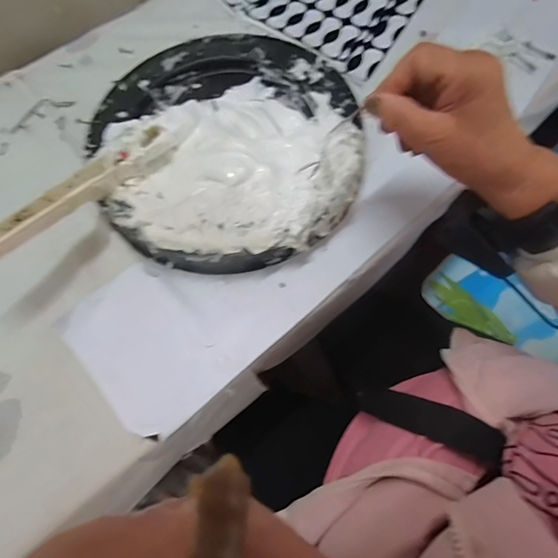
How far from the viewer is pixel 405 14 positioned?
1.614 feet

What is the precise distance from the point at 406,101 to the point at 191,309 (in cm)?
23.8

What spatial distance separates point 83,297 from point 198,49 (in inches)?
11.91

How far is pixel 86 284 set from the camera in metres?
0.334

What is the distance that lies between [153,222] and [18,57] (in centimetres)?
36.9

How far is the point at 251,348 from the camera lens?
0.311m

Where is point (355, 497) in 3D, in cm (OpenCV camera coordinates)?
(5.4, 15.4, 24.8)

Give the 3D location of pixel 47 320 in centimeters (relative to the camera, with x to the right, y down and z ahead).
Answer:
(-21.1, 3.8, 32.1)

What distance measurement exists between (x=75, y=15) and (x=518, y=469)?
67.9 cm

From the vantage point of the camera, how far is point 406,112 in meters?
0.246

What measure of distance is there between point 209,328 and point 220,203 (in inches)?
4.41

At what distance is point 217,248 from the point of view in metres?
0.303

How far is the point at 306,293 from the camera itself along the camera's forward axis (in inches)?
12.98

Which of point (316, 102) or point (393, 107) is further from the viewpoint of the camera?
point (316, 102)

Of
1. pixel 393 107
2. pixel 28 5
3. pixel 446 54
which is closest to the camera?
pixel 446 54

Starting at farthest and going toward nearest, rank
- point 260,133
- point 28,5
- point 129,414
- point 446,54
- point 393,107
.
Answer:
point 28,5 > point 260,133 > point 129,414 > point 393,107 > point 446,54

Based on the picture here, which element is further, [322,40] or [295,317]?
[322,40]

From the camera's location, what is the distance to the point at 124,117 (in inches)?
14.42

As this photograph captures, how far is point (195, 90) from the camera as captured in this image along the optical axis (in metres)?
0.398

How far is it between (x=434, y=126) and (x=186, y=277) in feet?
0.784

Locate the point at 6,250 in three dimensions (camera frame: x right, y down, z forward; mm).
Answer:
(-214, -22, 276)

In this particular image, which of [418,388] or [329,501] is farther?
[418,388]

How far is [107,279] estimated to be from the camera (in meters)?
0.335
